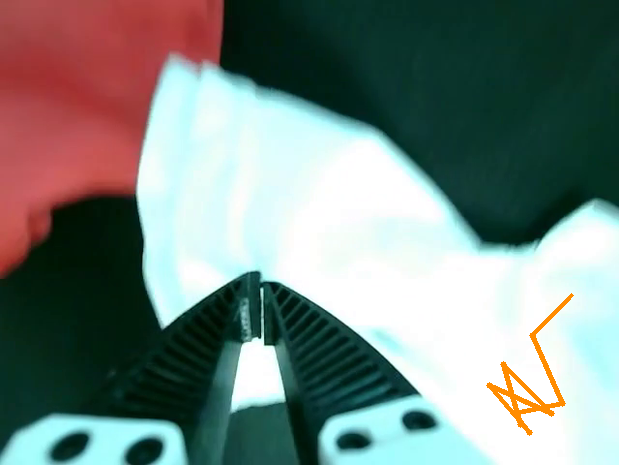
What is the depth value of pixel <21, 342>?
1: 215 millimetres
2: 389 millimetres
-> 1: 215 millimetres
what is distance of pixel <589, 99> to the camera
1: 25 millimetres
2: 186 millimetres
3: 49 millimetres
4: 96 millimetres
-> 2: 186 millimetres
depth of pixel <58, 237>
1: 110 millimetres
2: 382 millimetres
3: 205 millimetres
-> 3: 205 millimetres
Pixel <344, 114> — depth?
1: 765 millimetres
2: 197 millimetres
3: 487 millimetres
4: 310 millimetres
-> 2: 197 millimetres
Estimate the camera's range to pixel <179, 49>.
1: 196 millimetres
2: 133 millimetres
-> 1: 196 millimetres
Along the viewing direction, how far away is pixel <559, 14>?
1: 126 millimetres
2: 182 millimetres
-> 2: 182 millimetres
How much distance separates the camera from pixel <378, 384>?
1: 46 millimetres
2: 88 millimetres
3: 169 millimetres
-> 2: 88 millimetres
